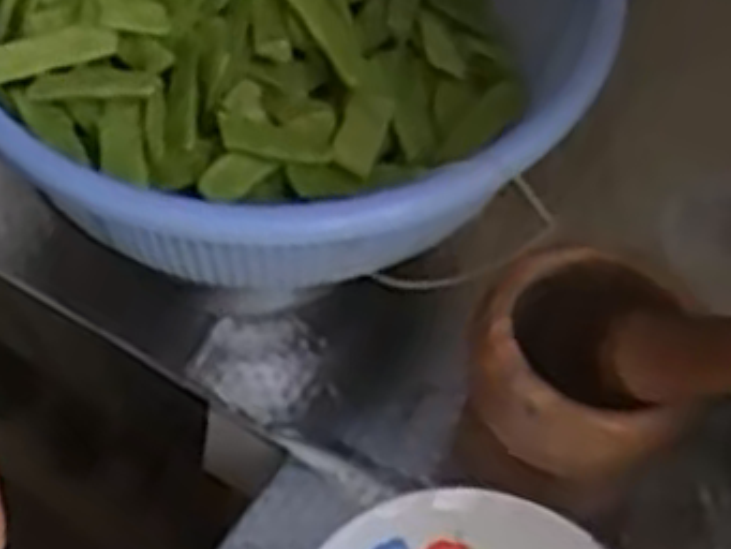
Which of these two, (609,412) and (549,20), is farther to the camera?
(549,20)

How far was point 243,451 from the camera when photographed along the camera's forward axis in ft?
2.210

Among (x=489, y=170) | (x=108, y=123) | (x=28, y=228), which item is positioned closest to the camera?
(x=489, y=170)

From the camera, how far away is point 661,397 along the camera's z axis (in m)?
0.569

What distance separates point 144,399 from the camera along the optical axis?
0.712m

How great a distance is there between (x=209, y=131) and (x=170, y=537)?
0.511 metres

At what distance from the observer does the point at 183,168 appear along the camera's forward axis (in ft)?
1.950

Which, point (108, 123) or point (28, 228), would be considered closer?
point (108, 123)

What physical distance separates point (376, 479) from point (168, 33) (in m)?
0.234

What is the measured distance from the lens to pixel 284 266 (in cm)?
55.4

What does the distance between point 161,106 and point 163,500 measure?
0.510 metres

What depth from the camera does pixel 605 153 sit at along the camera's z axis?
734 millimetres

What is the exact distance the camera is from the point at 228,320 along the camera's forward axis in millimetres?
695

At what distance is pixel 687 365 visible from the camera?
1.769 ft

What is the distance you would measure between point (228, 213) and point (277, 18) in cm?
16.0

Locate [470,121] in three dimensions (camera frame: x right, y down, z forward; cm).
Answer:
(4.9, -7.2, 64.1)

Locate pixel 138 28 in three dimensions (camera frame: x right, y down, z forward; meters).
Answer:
(-0.104, -0.112, 0.607)

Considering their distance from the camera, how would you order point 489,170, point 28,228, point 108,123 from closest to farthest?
point 489,170 < point 108,123 < point 28,228

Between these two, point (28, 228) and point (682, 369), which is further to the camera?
point (28, 228)

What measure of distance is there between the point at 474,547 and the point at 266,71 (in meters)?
0.238

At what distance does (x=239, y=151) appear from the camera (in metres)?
0.590

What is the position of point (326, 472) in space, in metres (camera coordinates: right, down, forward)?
(-0.019, 0.096, 0.653)

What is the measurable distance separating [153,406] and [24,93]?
0.194m
